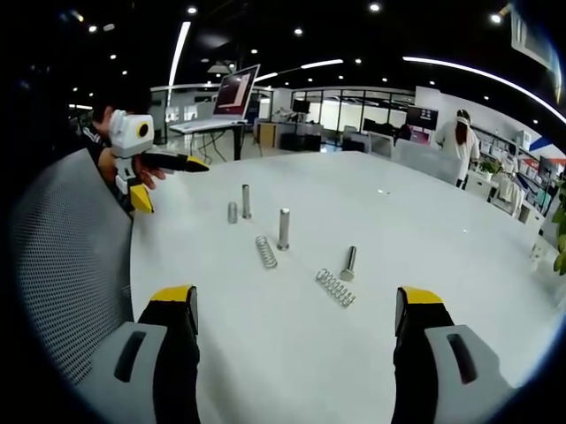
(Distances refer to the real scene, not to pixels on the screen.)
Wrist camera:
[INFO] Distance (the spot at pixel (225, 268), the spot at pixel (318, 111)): 5875 mm.
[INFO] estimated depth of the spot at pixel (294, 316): 159 mm.
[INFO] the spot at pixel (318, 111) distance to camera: 5148 mm.
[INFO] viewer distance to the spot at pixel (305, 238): 277 mm.
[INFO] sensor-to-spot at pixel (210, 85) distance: 4262 mm.
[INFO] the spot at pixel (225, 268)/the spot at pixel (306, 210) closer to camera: The spot at pixel (225, 268).
